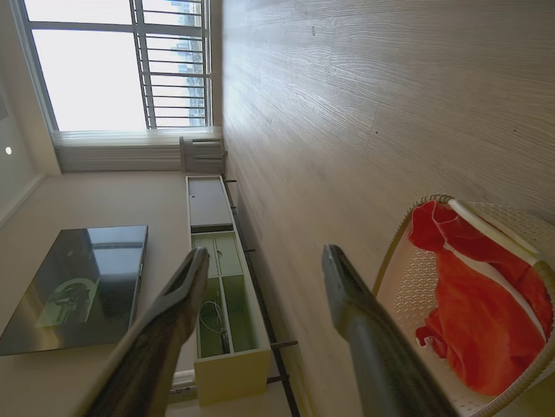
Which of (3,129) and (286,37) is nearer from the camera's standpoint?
(286,37)

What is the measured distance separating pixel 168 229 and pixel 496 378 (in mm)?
2665

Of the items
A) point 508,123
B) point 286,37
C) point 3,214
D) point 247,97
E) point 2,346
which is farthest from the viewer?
point 3,214

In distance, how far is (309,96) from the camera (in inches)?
42.97

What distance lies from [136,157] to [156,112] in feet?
2.173

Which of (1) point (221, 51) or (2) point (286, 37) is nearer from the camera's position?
(2) point (286, 37)

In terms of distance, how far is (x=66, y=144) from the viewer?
3.311 metres

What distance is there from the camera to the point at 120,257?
2.183m

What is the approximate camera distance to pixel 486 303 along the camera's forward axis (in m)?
0.387

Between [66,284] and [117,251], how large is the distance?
423 millimetres

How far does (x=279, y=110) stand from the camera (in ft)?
4.783

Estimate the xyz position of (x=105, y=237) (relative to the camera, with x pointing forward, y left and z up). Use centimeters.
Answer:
(237.0, 148.1, -24.8)

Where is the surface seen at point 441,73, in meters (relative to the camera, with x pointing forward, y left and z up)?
(0.525, -0.297, 0.245)

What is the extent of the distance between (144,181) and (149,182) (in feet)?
0.259

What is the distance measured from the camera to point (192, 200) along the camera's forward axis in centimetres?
239.8

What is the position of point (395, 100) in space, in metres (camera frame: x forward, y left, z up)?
(0.648, -0.263, 0.241)

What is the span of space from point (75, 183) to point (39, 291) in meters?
1.909

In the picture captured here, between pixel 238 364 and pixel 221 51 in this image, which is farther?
pixel 221 51

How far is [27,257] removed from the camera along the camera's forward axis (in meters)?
2.213

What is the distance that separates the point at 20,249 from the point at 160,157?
1840 mm

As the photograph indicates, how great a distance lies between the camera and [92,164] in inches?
137.86

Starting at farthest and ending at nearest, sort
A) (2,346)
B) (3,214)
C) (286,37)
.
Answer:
(3,214)
(2,346)
(286,37)

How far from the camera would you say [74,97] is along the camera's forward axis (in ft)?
10.785
